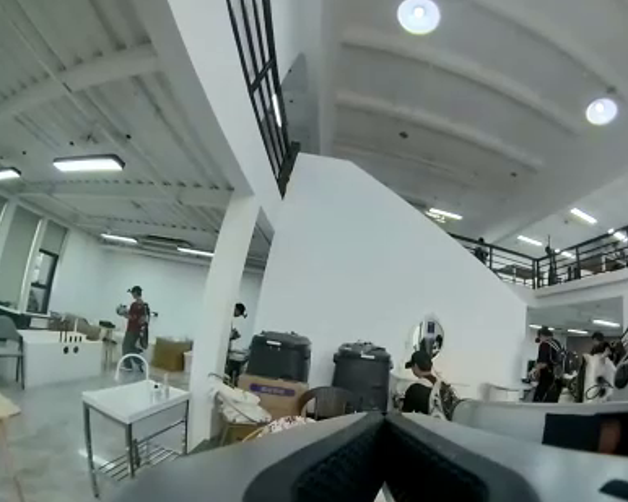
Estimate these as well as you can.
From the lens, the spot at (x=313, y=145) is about 524.4 centimetres away.
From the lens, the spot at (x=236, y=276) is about 229.5 centimetres away.
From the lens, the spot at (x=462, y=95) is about 403.9 centimetres away.
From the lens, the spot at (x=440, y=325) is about 274.9 centimetres away.
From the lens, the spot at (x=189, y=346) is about 509.3 centimetres away.
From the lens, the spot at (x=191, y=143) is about 221.7 centimetres away.
